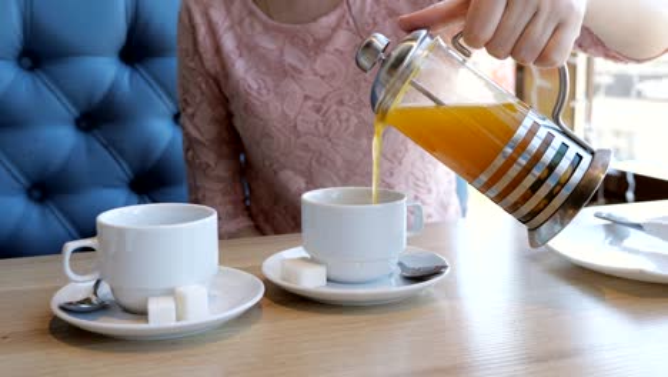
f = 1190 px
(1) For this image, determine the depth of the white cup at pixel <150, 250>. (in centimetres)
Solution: 80.7 cm
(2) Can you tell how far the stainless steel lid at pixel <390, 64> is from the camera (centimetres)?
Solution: 82.1 cm
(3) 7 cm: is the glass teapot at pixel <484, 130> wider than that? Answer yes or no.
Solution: Yes
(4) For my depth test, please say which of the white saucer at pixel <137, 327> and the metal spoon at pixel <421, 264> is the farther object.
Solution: The metal spoon
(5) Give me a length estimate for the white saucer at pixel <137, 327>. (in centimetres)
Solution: 14.4 cm
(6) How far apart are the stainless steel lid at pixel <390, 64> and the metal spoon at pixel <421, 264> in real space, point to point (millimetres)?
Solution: 177 mm
